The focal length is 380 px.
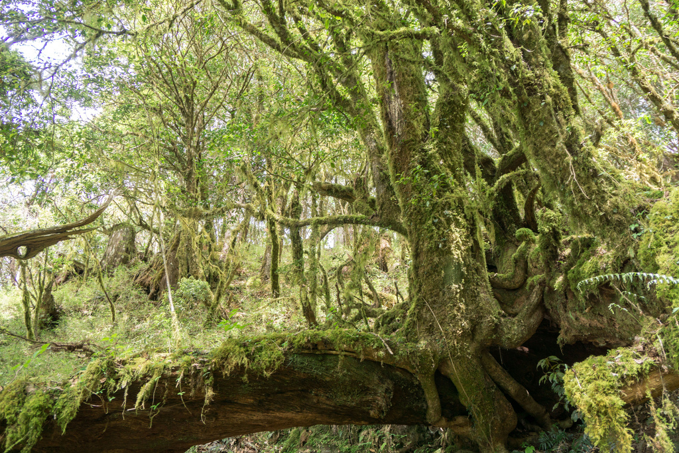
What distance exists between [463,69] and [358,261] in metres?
3.04

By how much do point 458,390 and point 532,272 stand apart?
1.81 m

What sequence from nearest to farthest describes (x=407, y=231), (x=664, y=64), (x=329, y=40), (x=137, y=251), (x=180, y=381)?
1. (x=180, y=381)
2. (x=407, y=231)
3. (x=329, y=40)
4. (x=664, y=64)
5. (x=137, y=251)

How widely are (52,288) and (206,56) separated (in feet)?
25.5

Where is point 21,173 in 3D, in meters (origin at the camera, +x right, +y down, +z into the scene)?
(-4.34, -0.72, 5.21)

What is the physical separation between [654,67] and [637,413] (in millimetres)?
8215

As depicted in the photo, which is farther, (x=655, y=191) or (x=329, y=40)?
(x=329, y=40)

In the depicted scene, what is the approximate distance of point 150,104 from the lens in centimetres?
985

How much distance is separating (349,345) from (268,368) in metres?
0.82

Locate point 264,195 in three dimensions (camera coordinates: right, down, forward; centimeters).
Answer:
(-138, -56, 699)

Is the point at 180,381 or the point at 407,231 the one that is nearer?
the point at 180,381

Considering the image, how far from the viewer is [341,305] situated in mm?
6684

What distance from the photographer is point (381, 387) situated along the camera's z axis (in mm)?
3855

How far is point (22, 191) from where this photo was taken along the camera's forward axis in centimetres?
847

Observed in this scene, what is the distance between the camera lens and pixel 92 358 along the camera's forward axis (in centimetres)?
371

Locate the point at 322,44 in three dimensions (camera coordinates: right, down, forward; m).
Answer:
(-0.26, -2.80, 5.89)

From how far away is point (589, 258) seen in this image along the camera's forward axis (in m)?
3.77

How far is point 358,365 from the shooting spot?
3869 millimetres

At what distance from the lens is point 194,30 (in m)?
8.88

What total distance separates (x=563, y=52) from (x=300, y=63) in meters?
4.67

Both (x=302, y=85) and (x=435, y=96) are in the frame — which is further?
(x=435, y=96)

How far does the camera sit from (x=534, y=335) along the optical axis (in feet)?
16.1

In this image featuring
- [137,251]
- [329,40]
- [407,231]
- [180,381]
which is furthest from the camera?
[137,251]
